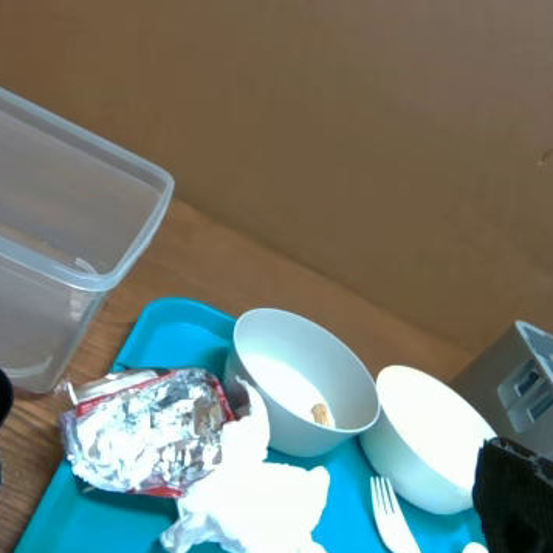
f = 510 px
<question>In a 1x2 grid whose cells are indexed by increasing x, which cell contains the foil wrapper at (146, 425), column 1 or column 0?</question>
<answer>column 0</answer>
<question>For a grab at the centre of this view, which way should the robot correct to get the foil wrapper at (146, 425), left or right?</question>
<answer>left</answer>
